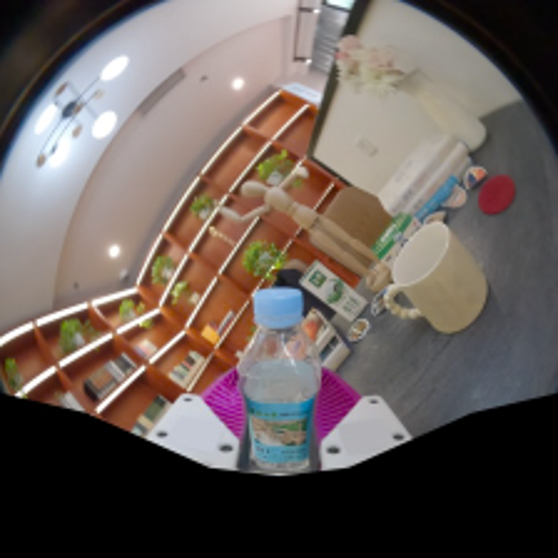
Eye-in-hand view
**Question:** Of the point at (x=452, y=337) and the wooden shelf at (x=175, y=262), which sits deeper in the scene?
**Answer:** Out of the point at (x=452, y=337) and the wooden shelf at (x=175, y=262), the one further from the camera is the wooden shelf at (x=175, y=262).

**Question:** Of the point at (x=399, y=342) and the point at (x=217, y=277), which sits deeper in the scene?
**Answer:** Out of the point at (x=399, y=342) and the point at (x=217, y=277), the one further from the camera is the point at (x=217, y=277).

**Question:** Of the point at (x=158, y=372) and the point at (x=222, y=145), which sits deeper in the scene?
**Answer:** Out of the point at (x=158, y=372) and the point at (x=222, y=145), the one further from the camera is the point at (x=222, y=145).

**Question:** Of the point at (x=372, y=208) and the point at (x=335, y=342), which sits deeper in the scene?
**Answer:** Out of the point at (x=372, y=208) and the point at (x=335, y=342), the one further from the camera is the point at (x=372, y=208).

**Question:** Q: distance between the wooden shelf at (x=175, y=262) and the point at (x=399, y=342) in m? Roughly is fine.
**Answer:** A string stretched from the wooden shelf at (x=175, y=262) to the point at (x=399, y=342) would measure 2.6 m.

